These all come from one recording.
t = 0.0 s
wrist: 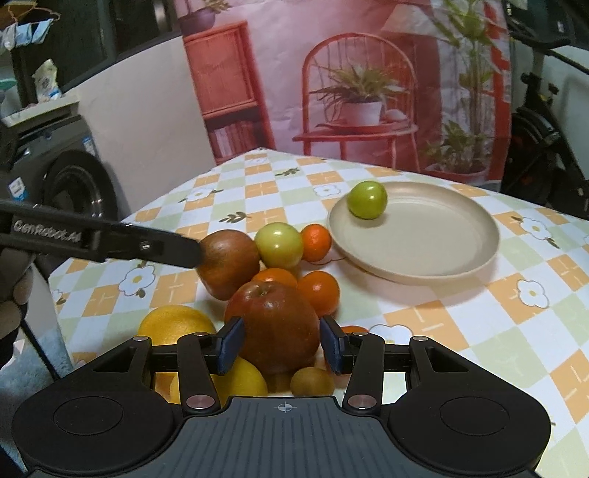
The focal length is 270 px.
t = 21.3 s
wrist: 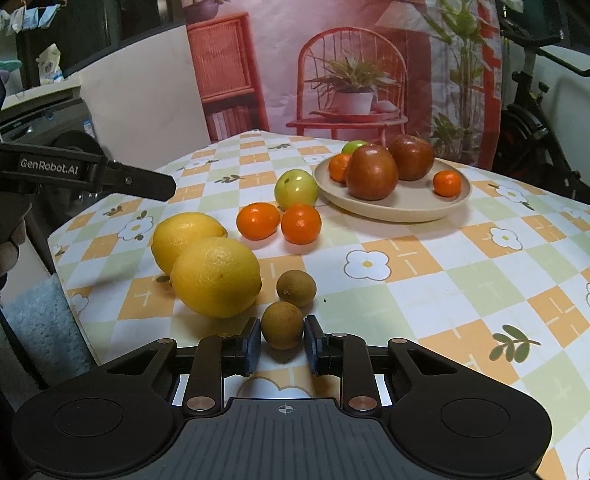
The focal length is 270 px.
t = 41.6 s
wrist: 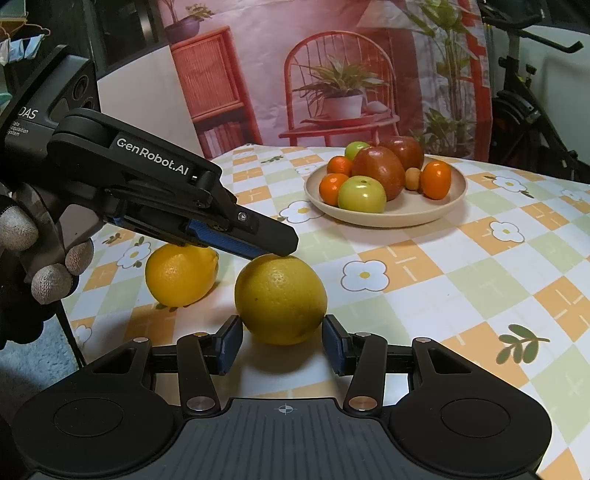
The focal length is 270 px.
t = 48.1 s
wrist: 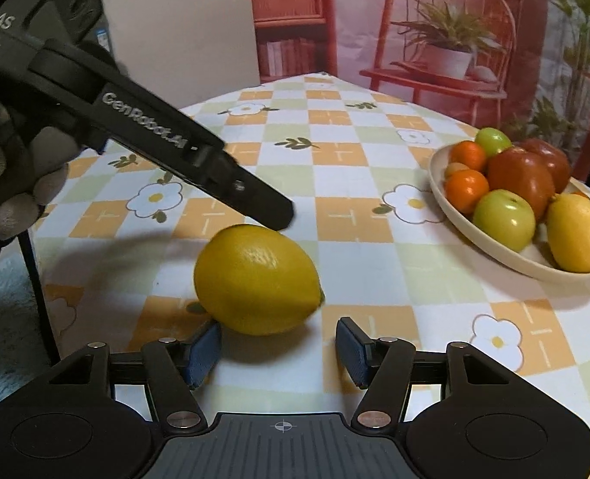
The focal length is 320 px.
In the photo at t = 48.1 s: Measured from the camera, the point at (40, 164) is 4.6 inches away.
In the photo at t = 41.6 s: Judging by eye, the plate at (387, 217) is 8.9 inches from the camera.
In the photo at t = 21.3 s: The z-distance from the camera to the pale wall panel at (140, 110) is 40.9 inches.
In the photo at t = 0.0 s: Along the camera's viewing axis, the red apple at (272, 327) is 5.4 inches out.
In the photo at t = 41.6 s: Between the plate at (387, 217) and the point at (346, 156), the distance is 6.4 inches.
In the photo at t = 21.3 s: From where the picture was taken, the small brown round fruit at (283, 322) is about 5.3 inches away.
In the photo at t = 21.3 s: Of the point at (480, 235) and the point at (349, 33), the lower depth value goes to the point at (480, 235).
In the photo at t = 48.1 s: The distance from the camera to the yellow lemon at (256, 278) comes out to 4.7 inches.
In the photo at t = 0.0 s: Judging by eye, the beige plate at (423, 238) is 10.7 inches from the camera.
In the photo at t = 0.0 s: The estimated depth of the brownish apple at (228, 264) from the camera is 8.6 inches.
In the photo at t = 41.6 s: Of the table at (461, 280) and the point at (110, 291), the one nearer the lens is the table at (461, 280).
